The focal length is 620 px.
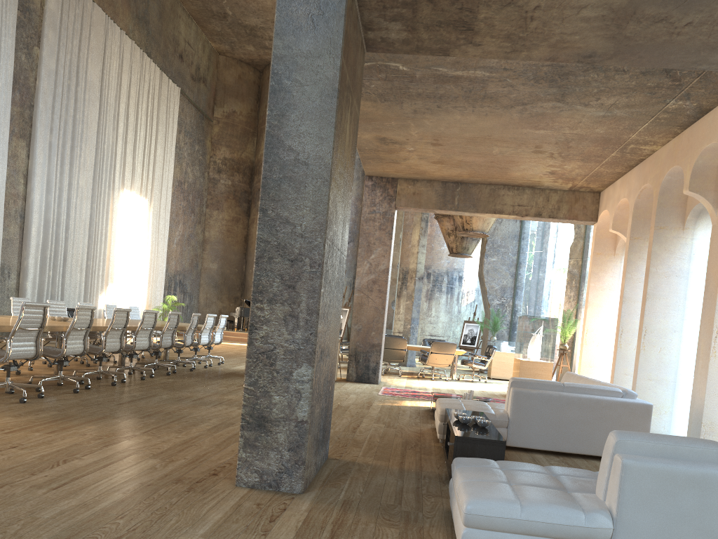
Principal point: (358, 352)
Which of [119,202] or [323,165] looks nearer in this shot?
[323,165]

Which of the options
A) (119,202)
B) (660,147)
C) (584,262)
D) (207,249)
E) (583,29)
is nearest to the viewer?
(583,29)

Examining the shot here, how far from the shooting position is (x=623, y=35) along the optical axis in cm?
424

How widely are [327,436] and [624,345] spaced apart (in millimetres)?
6188

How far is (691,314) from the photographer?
94.5 ft

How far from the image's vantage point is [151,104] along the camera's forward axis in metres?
19.5

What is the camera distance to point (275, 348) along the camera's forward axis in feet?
12.8

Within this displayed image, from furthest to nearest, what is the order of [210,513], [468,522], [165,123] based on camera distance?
[165,123]
[210,513]
[468,522]

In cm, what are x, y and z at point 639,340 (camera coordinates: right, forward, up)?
(384, 842, 17)

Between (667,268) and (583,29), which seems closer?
(583,29)

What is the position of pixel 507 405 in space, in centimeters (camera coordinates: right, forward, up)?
(151, 626, -53)

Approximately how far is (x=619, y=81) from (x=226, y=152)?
21891mm

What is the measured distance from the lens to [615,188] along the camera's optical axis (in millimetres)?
10180

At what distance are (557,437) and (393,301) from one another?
1266cm

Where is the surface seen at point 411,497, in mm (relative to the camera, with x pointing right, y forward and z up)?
(353, 4108, -961)

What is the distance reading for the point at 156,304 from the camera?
70.2 ft

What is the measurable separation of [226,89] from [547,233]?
50.5 ft

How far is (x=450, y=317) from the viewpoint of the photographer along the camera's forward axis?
979 inches

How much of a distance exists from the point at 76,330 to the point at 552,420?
17.8ft

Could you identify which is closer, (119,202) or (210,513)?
(210,513)

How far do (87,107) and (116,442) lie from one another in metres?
14.1

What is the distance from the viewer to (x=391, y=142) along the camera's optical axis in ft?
30.2

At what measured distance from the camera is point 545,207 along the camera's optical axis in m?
11.2
